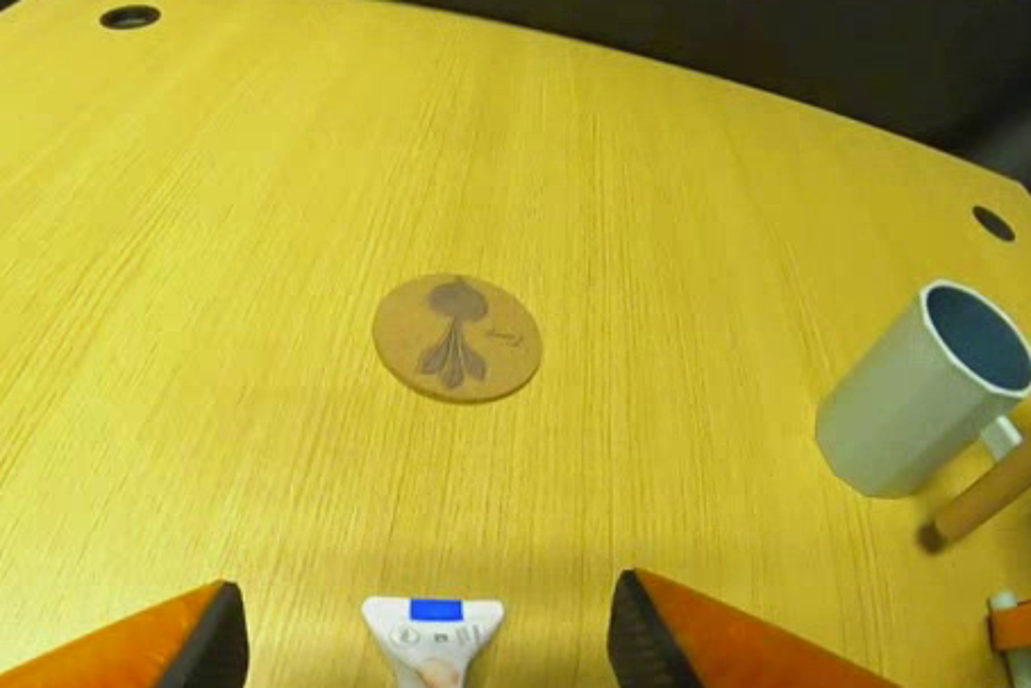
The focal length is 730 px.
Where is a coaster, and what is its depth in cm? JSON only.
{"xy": [457, 337], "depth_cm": 37.7}
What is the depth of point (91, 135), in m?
0.465
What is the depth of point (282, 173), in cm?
46.7
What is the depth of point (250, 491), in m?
0.290
